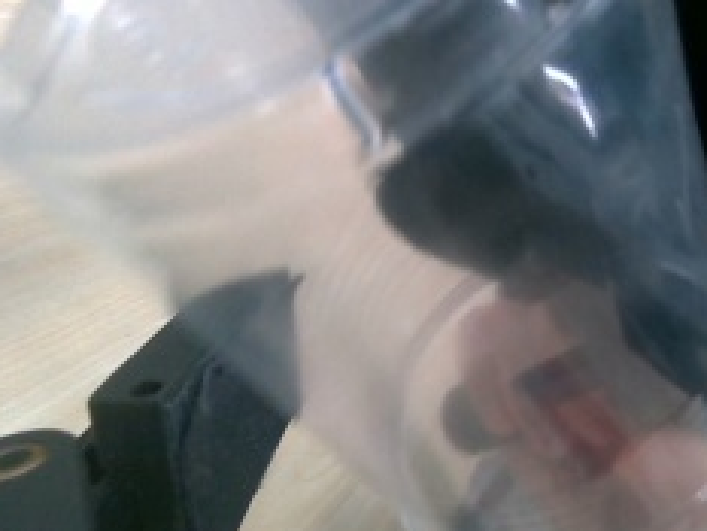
Taking the spot at (119,529) as the reference, the spot at (138,326) is farther away by seventeen centimetres.
The spot at (226,502) lies at roughly eight centimetres from the camera.
The spot at (62,338) sits deeper in the scene than the spot at (141,438), by fifteen centimetres.
